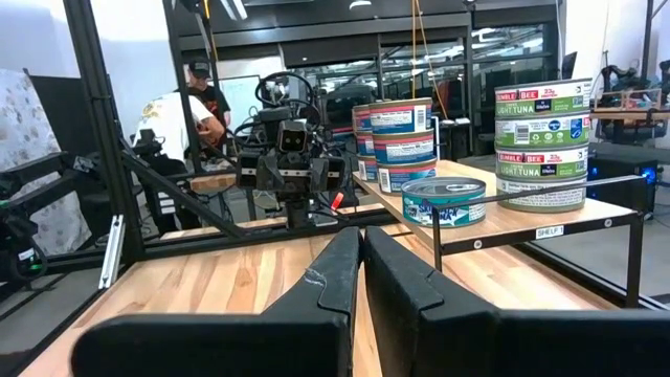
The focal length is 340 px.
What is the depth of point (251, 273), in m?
0.56
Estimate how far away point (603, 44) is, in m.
3.85
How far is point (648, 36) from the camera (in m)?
3.45
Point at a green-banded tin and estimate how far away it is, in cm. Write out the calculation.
Location: (555, 131)
Opposite edges: (541, 117), (544, 146)
Span in pixels = sqrt((544 - 541)^2 + (146 - 117)^2) = 29 px
Real span: about 3.2 cm
Distance = focal length * real span / span in pixels = 340 * 3.2 / 29 = 37.5 cm
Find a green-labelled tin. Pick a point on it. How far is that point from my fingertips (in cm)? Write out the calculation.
Where the fingertips would meet: pixel (365, 243), depth: about 10.9 cm
Green-labelled tin: pixel (540, 163), depth: about 37.2 cm
Forward = object depth - fingertip depth = 37.2 - 10.9 = 26.3 cm
Right of the fingertips: about 21.8 cm
Down from the fingertips: about -4.2 cm
Distance = sqrt(forward^2 + right^2 + down^2) = sqrt(26.3^2 + 21.8^2 + (-4.2)^2) = 34.4 cm
